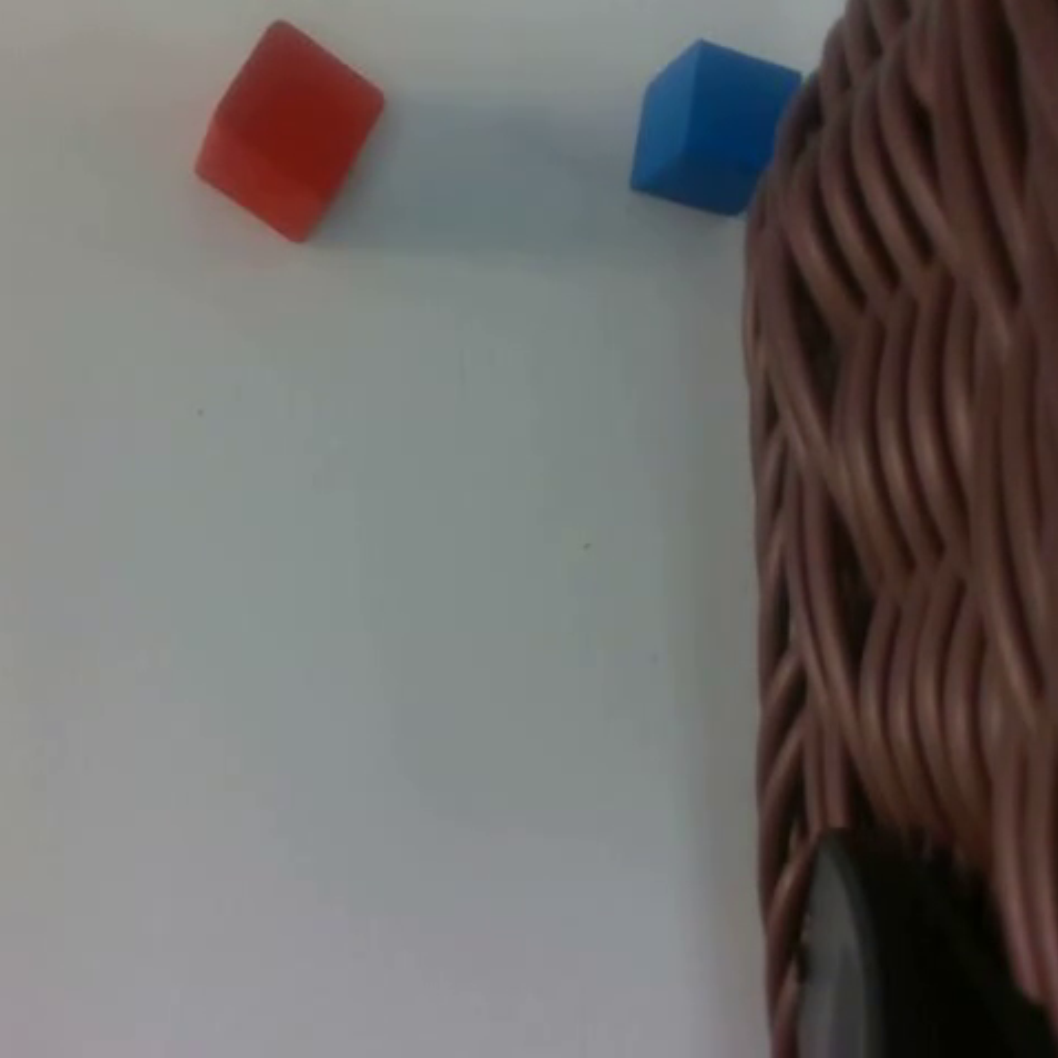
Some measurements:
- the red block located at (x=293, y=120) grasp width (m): 0.03
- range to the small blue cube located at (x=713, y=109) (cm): 33
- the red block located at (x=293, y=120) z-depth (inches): 11
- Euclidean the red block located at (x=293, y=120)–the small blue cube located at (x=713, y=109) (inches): 4
